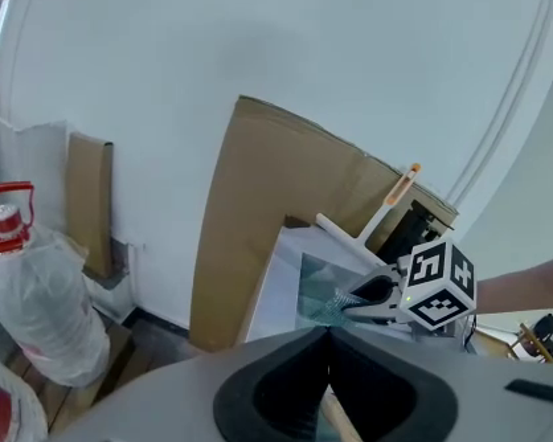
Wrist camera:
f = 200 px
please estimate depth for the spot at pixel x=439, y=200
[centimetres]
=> About 39.3 centimetres.
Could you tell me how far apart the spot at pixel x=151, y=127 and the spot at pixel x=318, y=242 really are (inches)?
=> About 20.4 inches.
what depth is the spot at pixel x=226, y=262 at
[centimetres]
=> About 59.0 centimetres.
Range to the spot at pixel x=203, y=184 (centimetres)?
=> About 52.0 centimetres.
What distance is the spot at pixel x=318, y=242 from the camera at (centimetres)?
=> About 40.6 centimetres.
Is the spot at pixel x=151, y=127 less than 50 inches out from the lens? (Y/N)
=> Y.
